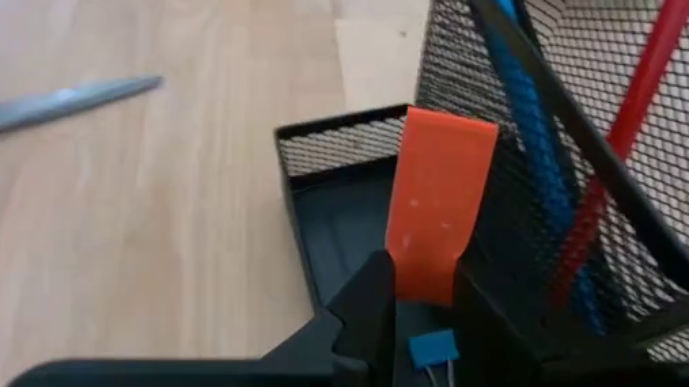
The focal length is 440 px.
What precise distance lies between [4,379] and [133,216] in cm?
6.5

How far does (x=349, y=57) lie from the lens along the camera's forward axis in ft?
0.767

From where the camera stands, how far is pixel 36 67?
22.5 cm

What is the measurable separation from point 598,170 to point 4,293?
190mm

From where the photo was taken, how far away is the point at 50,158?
0.195 meters

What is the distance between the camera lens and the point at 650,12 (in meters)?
0.265

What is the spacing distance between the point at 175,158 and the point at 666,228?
181 millimetres

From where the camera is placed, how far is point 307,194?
0.181m

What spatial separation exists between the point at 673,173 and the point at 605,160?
0.161m

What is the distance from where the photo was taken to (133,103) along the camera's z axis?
0.213 m

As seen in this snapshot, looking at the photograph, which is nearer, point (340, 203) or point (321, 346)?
point (321, 346)

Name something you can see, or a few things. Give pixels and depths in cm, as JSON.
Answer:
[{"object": "blue clip", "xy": [432, 352], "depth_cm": 14.3}, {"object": "flat orange-red eraser", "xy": [442, 198], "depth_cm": 9.5}]

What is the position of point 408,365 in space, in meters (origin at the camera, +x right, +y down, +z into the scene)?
(0.021, 0.057, 0.144)

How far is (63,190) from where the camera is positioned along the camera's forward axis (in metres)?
0.186

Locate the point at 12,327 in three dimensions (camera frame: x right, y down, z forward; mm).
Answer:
(-111, 45, 155)

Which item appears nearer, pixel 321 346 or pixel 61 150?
pixel 321 346

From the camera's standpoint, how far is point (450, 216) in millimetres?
95

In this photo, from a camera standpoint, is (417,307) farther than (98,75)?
No
